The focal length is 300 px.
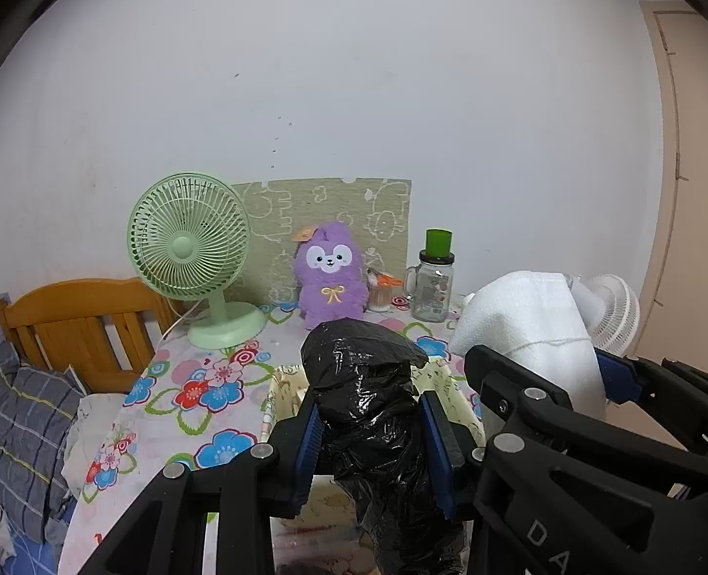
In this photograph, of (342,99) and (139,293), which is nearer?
(342,99)

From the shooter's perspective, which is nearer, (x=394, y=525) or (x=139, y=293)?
(x=394, y=525)

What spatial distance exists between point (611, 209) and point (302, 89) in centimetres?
99.8

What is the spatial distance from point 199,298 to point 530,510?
0.533 metres

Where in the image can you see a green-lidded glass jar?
[433,280]

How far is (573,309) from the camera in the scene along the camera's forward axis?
0.347 ft

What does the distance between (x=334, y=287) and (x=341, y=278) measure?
0.021 m

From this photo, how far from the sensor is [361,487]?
91mm

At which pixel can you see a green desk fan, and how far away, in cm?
[191, 250], 41.0 cm

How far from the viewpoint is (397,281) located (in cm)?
60.8

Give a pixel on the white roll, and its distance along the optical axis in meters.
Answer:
(528, 324), 0.103 meters

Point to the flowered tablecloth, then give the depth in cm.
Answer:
(186,416), 35.7 cm

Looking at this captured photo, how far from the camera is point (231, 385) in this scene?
43.0 centimetres

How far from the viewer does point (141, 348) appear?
2.168ft

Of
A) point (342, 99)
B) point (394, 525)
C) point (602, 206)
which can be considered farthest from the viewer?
point (602, 206)

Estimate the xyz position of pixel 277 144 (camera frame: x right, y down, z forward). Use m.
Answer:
(-0.164, -0.308, 0.576)

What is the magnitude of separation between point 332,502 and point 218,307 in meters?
0.469

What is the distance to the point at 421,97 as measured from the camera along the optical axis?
0.568 m

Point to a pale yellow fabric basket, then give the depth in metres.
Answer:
[289, 392], 0.322 metres

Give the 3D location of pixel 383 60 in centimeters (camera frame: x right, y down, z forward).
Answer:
(5.7, -50.8, 52.5)

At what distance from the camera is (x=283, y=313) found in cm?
65.4

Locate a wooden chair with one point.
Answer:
(79, 328)

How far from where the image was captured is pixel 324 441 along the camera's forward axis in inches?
3.80
